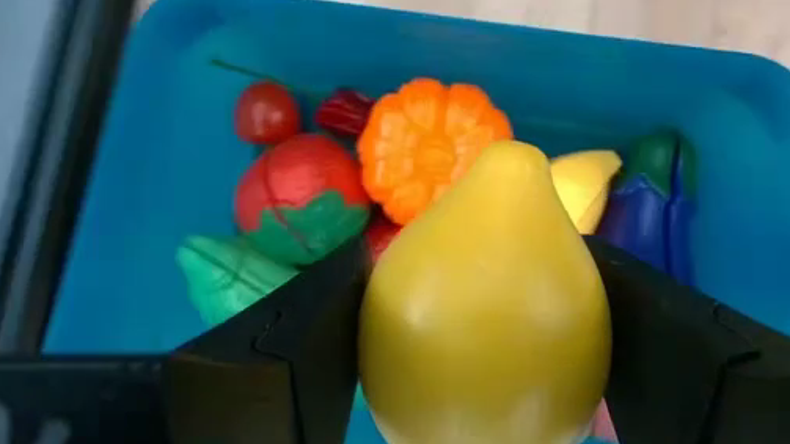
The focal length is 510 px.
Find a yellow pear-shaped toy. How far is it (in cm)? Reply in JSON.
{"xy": [484, 308], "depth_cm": 6.9}
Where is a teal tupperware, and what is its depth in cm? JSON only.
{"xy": [709, 90], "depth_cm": 14.3}
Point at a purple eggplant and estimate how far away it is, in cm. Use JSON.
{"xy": [646, 204], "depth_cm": 15.9}
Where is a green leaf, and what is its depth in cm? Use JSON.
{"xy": [316, 228], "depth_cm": 16.4}
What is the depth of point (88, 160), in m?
0.208
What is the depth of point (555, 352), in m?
0.069
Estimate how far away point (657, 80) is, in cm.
14.6
